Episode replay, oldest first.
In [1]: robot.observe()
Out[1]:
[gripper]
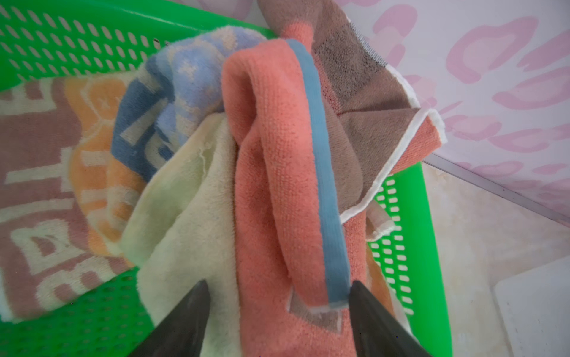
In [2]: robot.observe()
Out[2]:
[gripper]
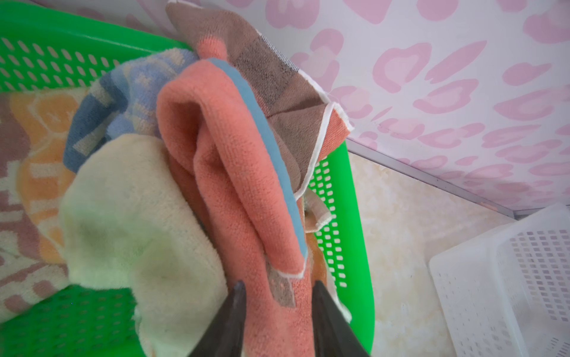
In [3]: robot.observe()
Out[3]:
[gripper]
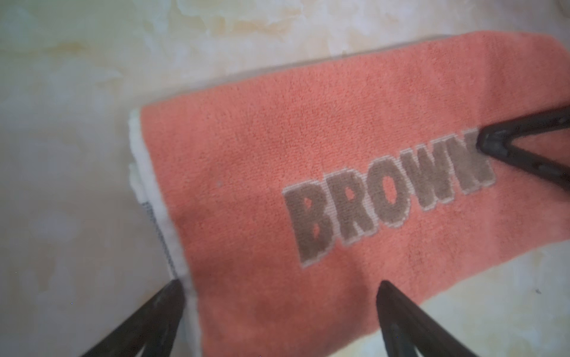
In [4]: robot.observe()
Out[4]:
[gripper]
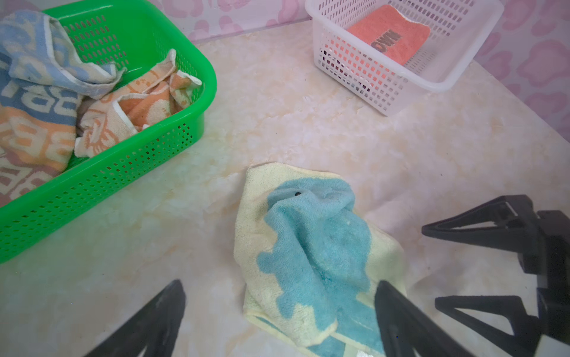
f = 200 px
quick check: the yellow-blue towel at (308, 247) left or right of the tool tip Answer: Right
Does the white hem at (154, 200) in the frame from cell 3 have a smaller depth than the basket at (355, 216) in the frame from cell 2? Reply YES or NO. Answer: YES
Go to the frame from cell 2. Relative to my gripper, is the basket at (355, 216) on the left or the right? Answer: Right
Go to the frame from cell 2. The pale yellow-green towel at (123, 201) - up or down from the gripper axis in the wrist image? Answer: Up
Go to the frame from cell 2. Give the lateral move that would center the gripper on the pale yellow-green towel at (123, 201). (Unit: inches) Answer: Left: 2.9 inches
